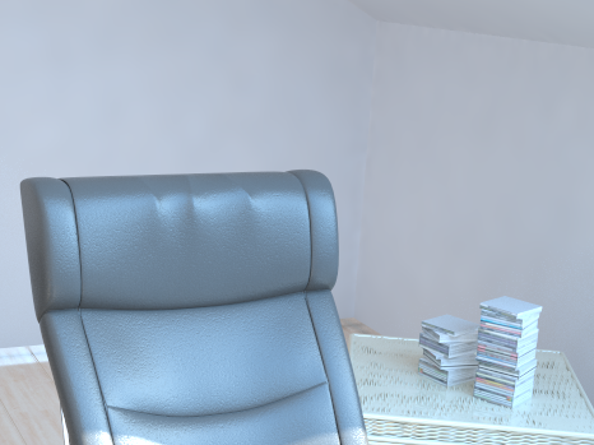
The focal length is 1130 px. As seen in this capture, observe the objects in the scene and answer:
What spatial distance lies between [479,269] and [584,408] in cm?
137

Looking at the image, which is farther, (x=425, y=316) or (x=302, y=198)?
(x=425, y=316)

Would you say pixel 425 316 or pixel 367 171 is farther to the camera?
pixel 367 171

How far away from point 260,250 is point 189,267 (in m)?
0.18

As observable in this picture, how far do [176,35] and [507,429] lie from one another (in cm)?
251

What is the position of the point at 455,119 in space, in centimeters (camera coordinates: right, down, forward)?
(67, -43, 484)

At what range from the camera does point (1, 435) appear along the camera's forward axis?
4.12m

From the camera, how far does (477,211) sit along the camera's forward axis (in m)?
4.72

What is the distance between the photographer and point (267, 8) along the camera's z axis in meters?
5.12

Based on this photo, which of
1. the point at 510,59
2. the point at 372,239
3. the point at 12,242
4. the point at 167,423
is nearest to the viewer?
the point at 167,423

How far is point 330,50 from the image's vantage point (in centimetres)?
531

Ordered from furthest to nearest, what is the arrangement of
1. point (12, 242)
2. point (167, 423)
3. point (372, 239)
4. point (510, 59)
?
point (372, 239) → point (12, 242) → point (510, 59) → point (167, 423)

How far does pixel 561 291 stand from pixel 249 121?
1.69 meters

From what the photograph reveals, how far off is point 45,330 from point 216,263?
423mm

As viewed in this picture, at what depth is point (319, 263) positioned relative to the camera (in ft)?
8.83

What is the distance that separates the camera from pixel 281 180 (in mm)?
2705

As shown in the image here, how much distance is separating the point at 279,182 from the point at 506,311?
3.15 ft

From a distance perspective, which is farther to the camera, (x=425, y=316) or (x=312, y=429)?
(x=425, y=316)

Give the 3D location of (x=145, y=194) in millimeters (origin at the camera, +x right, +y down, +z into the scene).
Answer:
(-340, -63, 2530)

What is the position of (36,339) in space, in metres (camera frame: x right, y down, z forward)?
(-1.16, 0.52, 4.98)

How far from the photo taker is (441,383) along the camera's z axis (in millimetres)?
3511

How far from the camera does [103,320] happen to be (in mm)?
2489

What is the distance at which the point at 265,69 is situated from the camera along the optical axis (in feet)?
17.0
